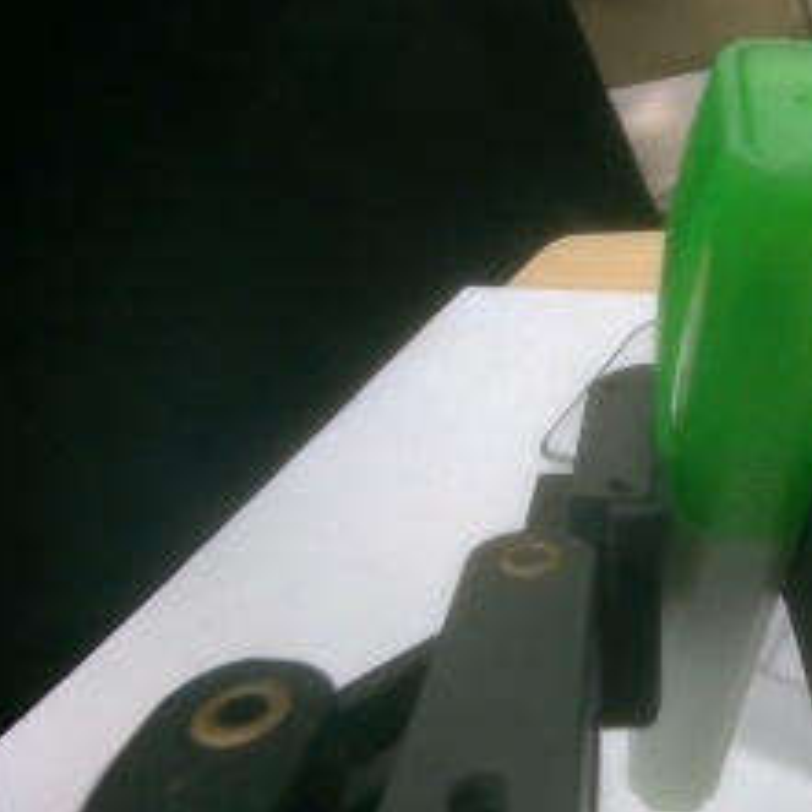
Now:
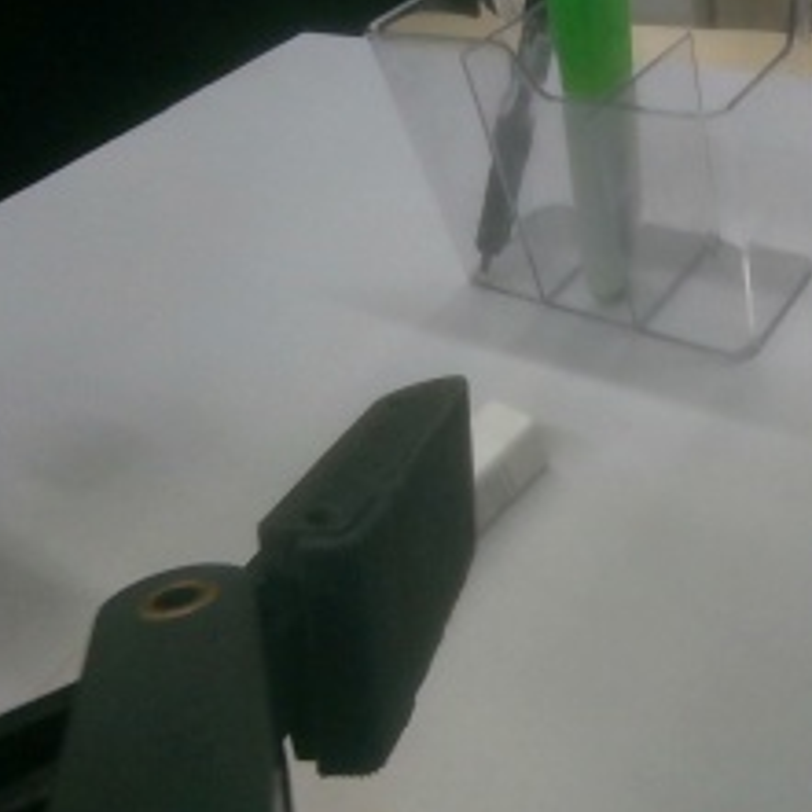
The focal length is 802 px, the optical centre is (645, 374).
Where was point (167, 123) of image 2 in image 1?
[357, 413]
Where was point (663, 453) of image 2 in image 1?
out of view
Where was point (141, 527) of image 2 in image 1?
out of view
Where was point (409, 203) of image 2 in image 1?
hidden
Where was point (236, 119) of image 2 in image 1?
[417, 405]
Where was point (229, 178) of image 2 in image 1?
[418, 483]
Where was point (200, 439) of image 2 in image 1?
out of view
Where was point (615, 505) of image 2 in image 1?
out of view
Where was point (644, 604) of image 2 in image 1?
out of view
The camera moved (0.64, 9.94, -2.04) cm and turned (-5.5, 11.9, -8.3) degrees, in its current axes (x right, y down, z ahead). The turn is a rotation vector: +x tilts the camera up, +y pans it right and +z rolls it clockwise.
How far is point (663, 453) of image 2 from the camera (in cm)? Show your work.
In image 1: out of view, so can't triangulate
Depth ≈ 23.9 cm
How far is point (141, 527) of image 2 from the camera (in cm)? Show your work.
In image 1: out of view, so can't triangulate
Depth ≈ 25.3 cm
